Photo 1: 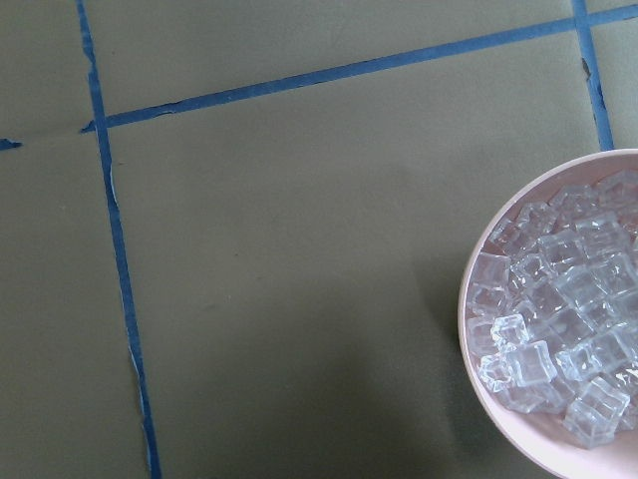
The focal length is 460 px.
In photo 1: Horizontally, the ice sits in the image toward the right.
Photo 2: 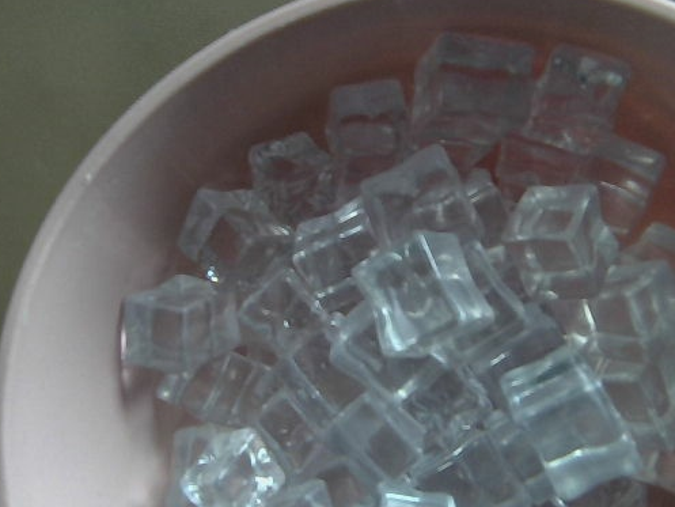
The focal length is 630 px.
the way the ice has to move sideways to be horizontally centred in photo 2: right.
